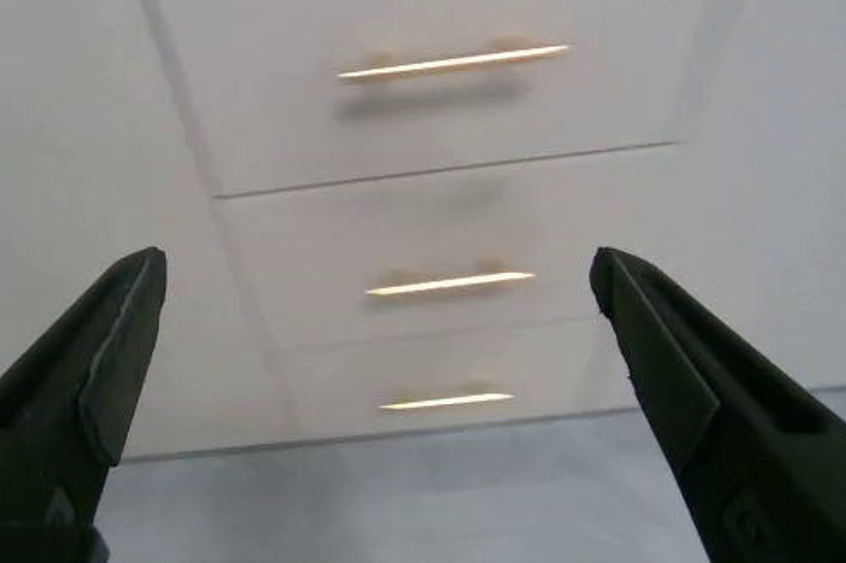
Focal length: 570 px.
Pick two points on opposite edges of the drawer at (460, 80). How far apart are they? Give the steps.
Real size ≈ 37.1 cm
Edge pixels: (185, 80), (682, 80)
Size in the image = 682 - 185 = 497 px
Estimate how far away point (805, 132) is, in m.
0.46
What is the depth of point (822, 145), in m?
0.47
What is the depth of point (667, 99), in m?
0.43
